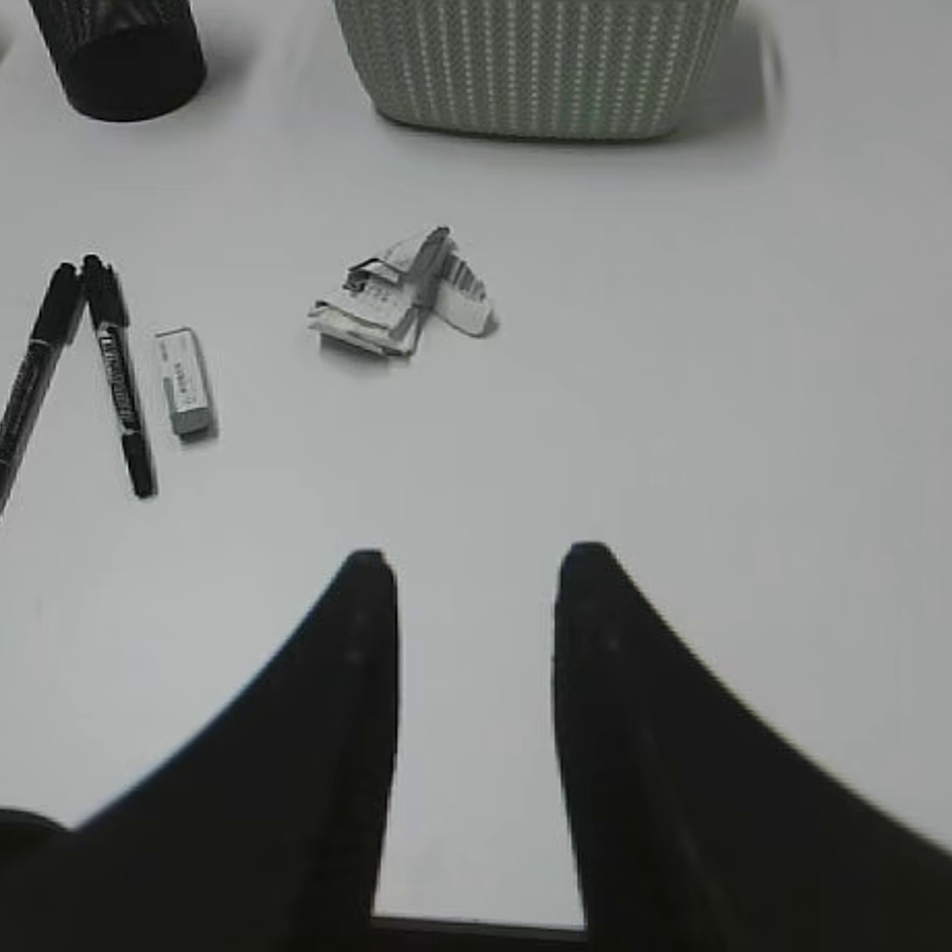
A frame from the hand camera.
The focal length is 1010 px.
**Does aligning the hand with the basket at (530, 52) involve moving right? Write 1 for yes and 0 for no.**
1

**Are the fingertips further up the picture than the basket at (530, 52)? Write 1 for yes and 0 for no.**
0

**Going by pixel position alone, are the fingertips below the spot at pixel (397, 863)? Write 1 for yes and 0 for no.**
0

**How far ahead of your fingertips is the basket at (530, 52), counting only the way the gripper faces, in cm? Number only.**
39.4

